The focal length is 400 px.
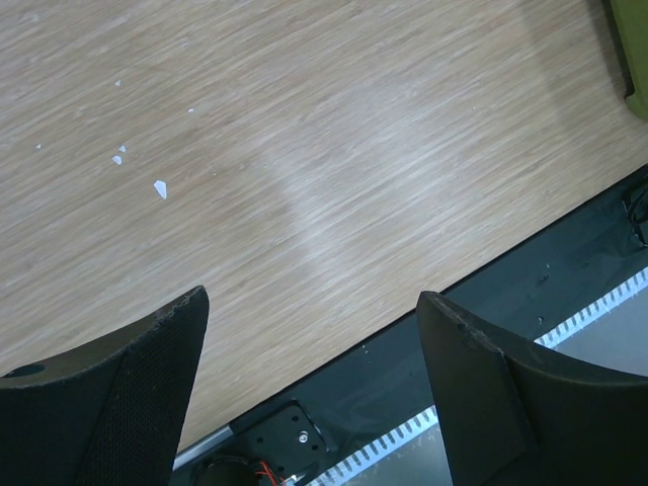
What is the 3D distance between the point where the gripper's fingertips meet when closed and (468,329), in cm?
6.4

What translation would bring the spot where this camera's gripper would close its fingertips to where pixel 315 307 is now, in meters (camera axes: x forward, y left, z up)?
(0.237, 0.006, -0.042)

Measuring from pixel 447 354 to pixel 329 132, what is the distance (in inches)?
11.07

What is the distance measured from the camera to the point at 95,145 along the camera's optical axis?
1.069 feet

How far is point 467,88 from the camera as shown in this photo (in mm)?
376

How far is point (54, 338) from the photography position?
1.137 feet

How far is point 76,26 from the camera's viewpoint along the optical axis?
0.309m

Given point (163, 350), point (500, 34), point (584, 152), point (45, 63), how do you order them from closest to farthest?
1. point (163, 350)
2. point (45, 63)
3. point (500, 34)
4. point (584, 152)

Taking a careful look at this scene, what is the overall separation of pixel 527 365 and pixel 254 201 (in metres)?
0.308

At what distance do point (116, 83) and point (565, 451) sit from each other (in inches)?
14.58

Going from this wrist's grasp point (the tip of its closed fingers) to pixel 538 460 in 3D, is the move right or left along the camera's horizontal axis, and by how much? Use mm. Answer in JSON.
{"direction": "right", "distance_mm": 42}

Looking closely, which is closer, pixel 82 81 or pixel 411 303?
pixel 82 81

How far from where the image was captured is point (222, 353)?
14.87 inches

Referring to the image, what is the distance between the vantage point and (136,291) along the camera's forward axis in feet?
1.157

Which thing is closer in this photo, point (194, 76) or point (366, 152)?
point (194, 76)

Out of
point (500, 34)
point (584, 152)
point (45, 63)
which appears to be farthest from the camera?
point (584, 152)

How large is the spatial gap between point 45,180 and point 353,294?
286mm

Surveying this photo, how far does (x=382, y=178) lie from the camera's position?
0.376 meters

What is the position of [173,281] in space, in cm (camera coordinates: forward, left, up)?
(35.7, 13.6, -3.3)

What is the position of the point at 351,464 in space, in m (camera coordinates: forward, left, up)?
(0.422, -0.029, -0.234)

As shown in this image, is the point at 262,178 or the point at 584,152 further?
the point at 584,152

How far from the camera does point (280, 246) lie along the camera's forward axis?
0.370 meters

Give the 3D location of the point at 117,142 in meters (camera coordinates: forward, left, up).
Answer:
(0.329, 0.173, 0.086)

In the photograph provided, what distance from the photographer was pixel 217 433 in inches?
15.36

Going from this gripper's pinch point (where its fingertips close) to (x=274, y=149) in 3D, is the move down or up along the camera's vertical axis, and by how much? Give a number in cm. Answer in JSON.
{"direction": "up", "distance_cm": 10.3}

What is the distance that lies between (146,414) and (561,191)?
445 mm
